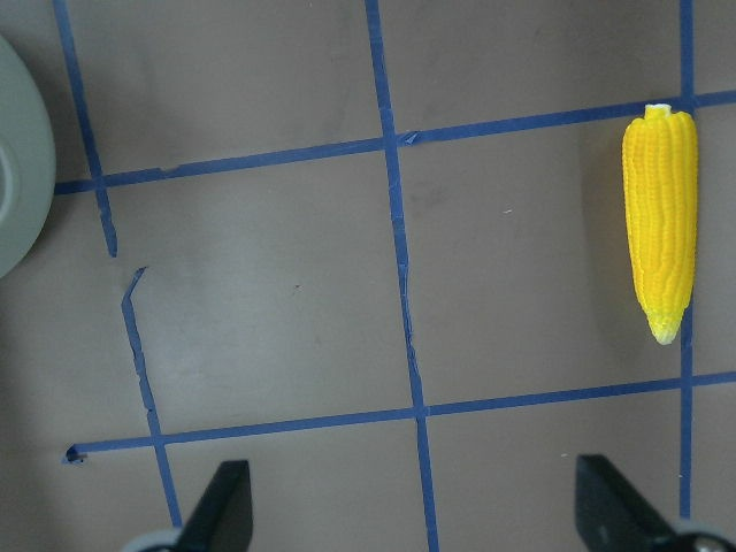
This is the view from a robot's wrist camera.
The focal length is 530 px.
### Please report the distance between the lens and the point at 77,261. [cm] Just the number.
46.3

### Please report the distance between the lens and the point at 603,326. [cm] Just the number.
46.5

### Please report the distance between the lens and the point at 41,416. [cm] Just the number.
49.7

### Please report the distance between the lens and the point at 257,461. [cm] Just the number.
50.2

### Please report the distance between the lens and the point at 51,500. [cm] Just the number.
51.6

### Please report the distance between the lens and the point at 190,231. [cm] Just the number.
45.5

